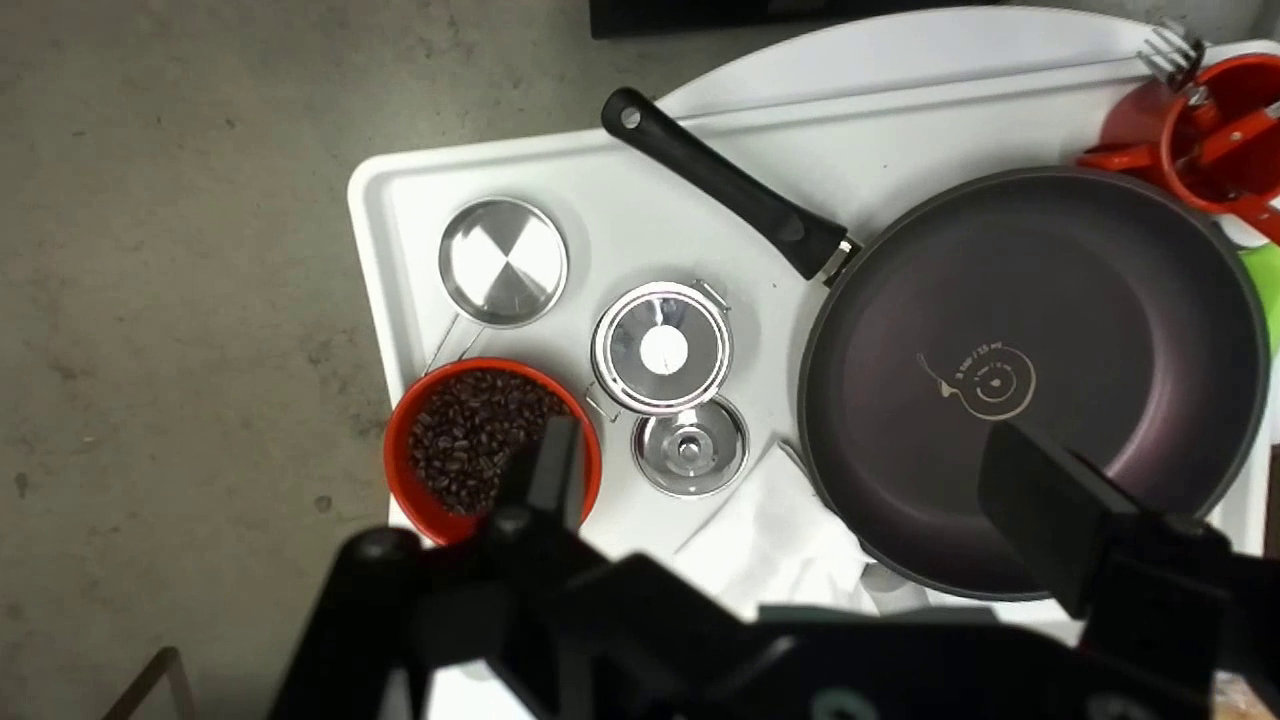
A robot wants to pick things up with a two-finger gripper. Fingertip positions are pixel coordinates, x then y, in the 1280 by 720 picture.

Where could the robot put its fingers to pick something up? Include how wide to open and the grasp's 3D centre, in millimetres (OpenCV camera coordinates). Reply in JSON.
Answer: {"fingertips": [[703, 212], [743, 153]], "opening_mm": 46, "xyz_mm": [55, -119, 488]}

